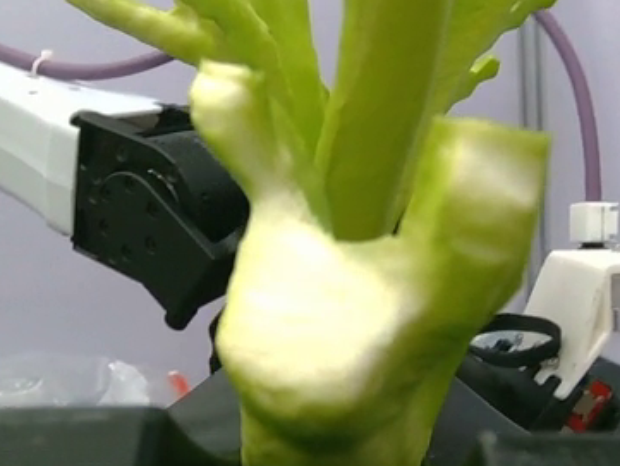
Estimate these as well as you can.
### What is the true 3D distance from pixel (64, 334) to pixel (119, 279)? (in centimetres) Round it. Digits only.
9

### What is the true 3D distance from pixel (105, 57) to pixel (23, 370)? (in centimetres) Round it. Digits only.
36

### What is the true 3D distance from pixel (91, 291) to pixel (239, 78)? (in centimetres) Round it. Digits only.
76

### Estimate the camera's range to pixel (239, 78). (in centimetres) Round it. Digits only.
7

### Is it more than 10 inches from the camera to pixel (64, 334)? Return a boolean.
true

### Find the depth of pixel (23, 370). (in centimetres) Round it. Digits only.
77

